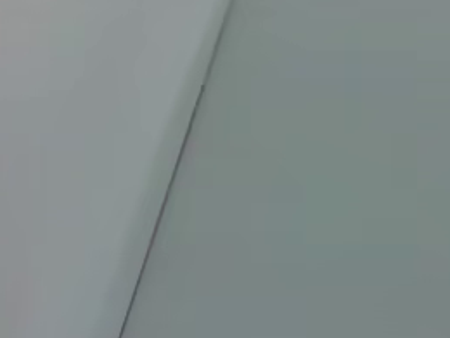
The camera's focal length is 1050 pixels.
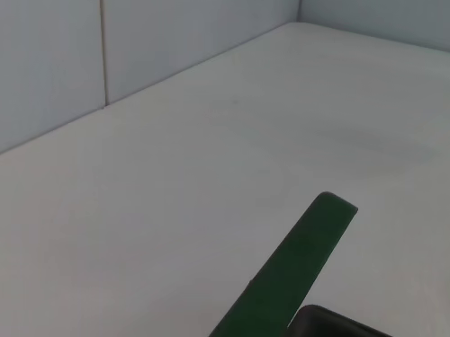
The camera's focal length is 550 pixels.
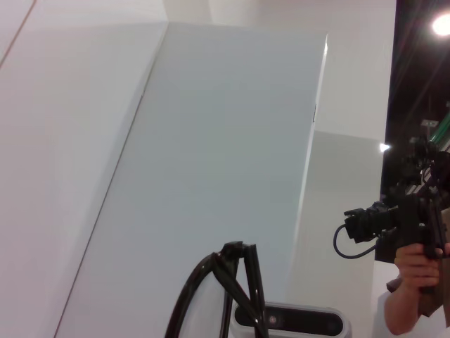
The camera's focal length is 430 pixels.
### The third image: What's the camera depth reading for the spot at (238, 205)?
About 84.5 cm.

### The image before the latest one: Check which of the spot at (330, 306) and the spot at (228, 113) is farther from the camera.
The spot at (228, 113).

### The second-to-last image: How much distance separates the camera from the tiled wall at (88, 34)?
About 41.8 cm.

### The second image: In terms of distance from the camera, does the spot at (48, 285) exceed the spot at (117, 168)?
No.

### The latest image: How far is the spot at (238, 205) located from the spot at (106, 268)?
About 27.7 cm.

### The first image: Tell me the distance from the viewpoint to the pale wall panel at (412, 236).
About 94.3 cm.

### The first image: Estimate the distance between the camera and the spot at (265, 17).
About 116.0 cm.

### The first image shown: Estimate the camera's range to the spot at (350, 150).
About 102.2 cm.

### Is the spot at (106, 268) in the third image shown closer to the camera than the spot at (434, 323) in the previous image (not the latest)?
No.

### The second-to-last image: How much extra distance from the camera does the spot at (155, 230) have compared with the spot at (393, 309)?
About 4.3 cm.

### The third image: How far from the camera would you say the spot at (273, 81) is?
About 99.9 cm.

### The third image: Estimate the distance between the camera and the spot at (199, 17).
About 146.1 cm.

